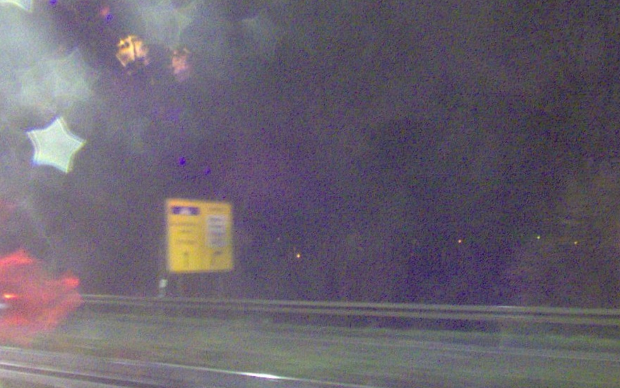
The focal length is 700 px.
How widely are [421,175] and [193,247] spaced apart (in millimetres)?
25945

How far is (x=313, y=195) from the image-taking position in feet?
131

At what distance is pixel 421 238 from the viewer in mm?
46177

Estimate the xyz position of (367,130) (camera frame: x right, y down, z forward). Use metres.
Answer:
(2.96, -3.17, 37.58)

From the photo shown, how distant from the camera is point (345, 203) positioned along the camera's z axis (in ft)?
117

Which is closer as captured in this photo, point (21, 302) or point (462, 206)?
point (21, 302)

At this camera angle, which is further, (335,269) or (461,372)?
(335,269)

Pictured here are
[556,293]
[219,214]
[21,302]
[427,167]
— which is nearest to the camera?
[21,302]

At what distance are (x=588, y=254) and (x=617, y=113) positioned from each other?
79.6 ft

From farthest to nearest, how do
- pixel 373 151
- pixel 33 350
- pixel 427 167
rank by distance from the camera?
pixel 427 167, pixel 373 151, pixel 33 350

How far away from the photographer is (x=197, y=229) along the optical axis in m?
22.3

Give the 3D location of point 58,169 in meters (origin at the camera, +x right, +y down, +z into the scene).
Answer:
(-23.25, -2.18, 64.73)

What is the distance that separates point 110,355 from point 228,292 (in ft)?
59.1

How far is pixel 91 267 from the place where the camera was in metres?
64.9

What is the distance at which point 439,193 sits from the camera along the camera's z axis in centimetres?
4637

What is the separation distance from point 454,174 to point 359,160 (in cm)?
2012

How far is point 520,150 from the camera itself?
40.4m

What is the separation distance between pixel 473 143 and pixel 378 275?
22642mm

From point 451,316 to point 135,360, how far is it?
430 inches

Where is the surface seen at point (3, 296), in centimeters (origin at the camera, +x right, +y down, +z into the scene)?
(-708, 228, 1576)

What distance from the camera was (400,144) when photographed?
32.6 m

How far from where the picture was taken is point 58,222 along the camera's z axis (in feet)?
191

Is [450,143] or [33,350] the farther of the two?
[450,143]
